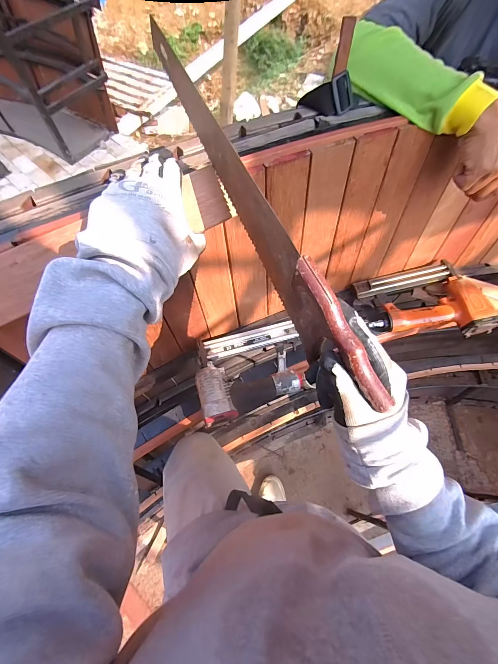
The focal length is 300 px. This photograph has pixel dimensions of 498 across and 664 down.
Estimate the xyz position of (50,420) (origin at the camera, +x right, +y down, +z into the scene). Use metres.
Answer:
(-0.144, 0.064, 0.220)

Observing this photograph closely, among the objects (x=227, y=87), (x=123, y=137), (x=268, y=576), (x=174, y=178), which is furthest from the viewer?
(x=123, y=137)

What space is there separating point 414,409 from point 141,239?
4.799 ft

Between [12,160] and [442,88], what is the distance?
259.1 centimetres

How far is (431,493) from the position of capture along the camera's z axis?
0.300 metres

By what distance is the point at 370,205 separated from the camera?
0.523 metres

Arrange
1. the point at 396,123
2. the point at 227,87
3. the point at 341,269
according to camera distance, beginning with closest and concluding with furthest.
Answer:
the point at 396,123 < the point at 341,269 < the point at 227,87

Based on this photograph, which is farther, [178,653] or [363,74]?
[363,74]

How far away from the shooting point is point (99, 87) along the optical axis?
1988mm

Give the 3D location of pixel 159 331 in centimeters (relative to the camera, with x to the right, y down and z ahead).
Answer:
(-16.0, -0.2, 54.3)

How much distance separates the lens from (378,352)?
290mm

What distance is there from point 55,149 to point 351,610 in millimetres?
2942

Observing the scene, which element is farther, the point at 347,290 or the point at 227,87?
the point at 227,87

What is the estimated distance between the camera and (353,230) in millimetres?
556

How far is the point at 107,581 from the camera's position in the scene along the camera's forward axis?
20.4 cm

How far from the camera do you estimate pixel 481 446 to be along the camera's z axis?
1344mm

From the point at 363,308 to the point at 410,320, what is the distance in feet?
0.315

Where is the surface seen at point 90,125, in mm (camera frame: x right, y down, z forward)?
(-1086, -1416, 2089)

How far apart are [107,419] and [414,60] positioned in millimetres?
578

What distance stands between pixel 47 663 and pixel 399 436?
0.298 meters

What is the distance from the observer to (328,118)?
43.8 centimetres

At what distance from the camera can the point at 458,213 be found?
1.939 ft

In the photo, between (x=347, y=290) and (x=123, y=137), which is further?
(x=123, y=137)
